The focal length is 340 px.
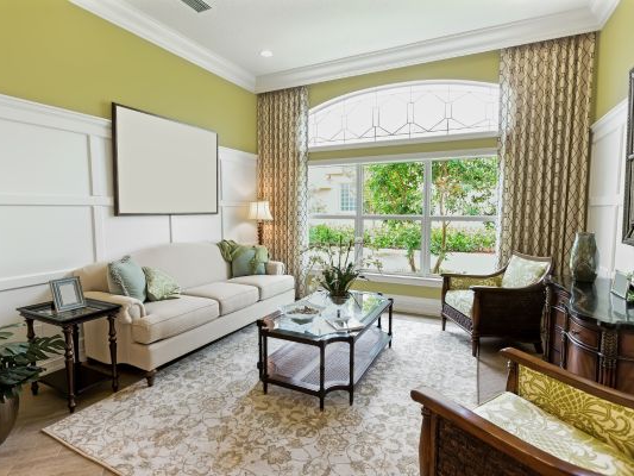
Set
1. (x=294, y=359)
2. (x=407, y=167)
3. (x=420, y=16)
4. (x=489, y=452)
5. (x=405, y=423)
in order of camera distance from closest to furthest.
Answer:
(x=489, y=452)
(x=405, y=423)
(x=294, y=359)
(x=420, y=16)
(x=407, y=167)

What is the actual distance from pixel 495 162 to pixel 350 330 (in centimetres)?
290

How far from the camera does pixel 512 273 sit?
133 inches

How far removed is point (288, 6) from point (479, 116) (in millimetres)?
2483

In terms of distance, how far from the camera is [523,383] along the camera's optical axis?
153 cm

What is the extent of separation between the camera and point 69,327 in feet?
7.61

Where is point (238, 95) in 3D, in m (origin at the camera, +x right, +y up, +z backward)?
(-1.09, 1.98, -4.82)

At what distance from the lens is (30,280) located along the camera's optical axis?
2.75 m

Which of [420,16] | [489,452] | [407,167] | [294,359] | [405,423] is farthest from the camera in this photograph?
[407,167]

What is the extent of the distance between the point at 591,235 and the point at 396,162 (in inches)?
97.0

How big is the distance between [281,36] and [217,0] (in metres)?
0.82

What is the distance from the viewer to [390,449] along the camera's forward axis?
1936 mm

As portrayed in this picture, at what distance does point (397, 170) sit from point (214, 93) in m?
2.59

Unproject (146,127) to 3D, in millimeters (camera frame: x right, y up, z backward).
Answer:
(-1754, 1137, -3589)

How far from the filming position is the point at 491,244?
4.12 m

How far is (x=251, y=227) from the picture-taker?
5.23 meters

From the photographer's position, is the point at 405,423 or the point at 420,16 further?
the point at 420,16

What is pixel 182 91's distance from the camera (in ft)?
13.2

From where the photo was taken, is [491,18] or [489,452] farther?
[491,18]

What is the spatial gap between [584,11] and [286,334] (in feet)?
13.3

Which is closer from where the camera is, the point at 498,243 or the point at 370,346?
the point at 370,346

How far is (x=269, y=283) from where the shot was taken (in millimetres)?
3961

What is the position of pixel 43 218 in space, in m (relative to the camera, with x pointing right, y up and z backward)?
(-2.21, 0.16, -2.83)
